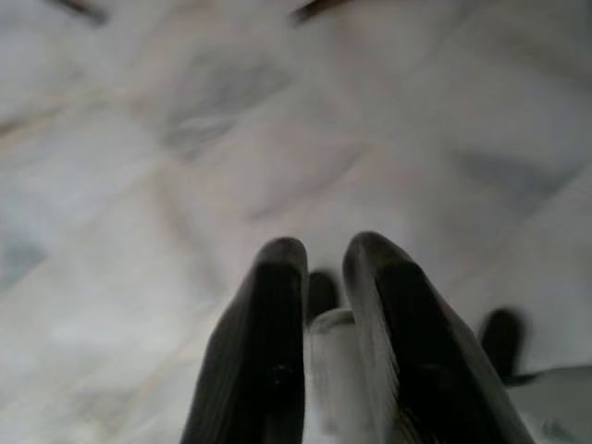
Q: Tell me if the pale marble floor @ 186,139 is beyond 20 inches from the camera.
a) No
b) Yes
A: b)
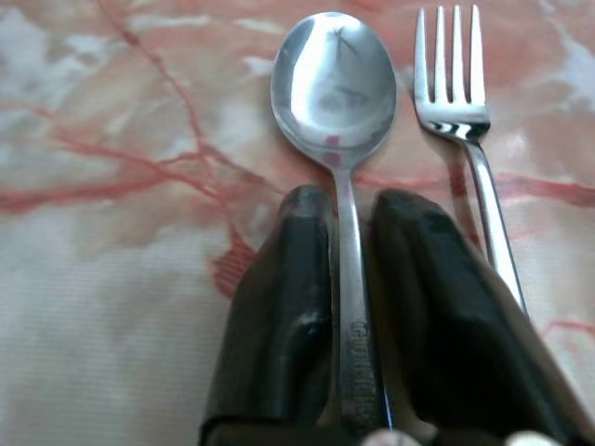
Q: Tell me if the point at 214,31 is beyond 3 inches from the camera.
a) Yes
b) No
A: a)
